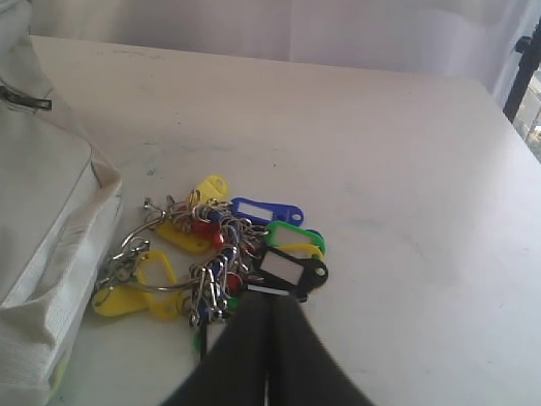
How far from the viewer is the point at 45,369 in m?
0.27

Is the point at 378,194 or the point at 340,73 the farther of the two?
the point at 340,73

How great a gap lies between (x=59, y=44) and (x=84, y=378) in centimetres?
54.1

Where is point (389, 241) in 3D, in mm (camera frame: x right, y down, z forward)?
(94, 30, 404)

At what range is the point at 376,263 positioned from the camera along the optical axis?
0.38 metres

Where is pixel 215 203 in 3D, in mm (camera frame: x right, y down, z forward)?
(-43, 0, 399)

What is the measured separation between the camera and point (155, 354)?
0.30 meters

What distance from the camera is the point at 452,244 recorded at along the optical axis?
0.41 metres

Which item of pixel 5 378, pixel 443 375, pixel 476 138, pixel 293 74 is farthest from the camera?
pixel 293 74

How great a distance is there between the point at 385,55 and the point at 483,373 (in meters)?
0.57

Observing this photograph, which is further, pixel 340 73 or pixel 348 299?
pixel 340 73

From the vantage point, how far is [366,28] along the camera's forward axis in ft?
2.44

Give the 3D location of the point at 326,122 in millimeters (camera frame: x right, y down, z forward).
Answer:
(63, -90, 565)

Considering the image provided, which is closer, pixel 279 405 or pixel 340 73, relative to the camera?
pixel 279 405

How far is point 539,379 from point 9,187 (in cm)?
34.2

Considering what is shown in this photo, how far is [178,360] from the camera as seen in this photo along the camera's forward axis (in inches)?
11.84

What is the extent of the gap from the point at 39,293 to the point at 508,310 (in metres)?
0.30

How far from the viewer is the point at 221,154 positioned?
1.618 ft

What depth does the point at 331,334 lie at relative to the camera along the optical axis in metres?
0.32

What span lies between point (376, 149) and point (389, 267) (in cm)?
17.8

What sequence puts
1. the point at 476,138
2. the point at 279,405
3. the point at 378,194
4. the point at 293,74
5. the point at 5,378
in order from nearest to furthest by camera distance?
the point at 279,405 → the point at 5,378 → the point at 378,194 → the point at 476,138 → the point at 293,74

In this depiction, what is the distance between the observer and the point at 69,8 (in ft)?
2.46

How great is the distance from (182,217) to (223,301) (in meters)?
0.09
